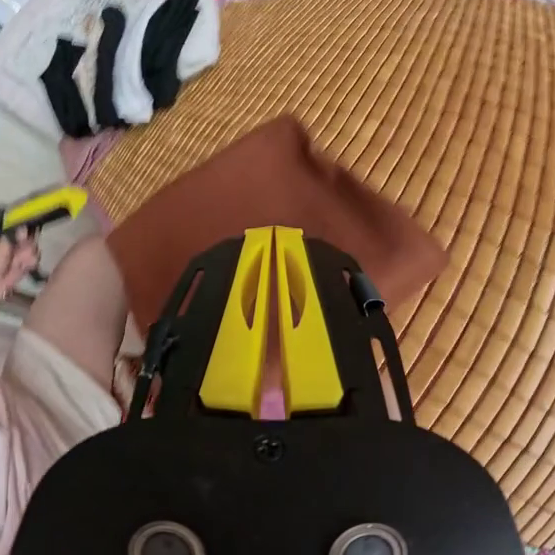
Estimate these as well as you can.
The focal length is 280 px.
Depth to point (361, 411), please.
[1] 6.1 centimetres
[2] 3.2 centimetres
1
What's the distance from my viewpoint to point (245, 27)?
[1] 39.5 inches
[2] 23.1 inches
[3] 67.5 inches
2
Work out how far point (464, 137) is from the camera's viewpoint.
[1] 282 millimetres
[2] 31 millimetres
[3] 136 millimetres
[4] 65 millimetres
1
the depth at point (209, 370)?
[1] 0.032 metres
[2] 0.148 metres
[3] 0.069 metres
3
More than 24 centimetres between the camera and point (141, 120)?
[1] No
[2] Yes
2
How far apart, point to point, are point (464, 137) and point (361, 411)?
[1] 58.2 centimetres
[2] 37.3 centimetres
2
